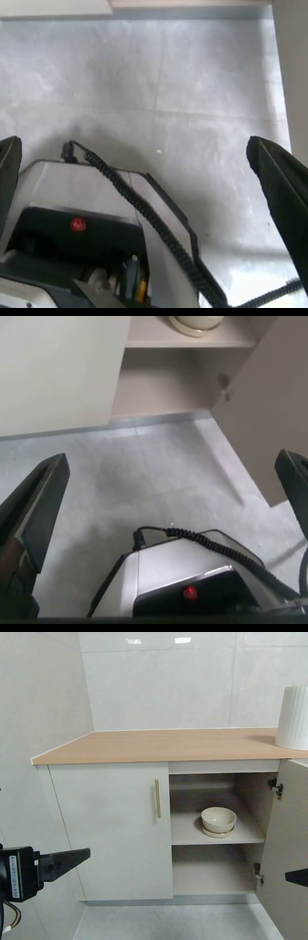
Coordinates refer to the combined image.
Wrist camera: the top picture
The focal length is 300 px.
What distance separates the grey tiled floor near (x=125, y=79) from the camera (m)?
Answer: 0.873m
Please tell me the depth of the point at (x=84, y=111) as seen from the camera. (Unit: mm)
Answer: 880mm
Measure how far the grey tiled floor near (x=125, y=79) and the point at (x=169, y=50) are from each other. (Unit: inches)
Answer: 5.9in
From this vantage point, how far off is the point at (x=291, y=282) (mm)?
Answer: 781mm
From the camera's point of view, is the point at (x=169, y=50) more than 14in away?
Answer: yes
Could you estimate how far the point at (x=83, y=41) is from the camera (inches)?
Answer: 35.3in
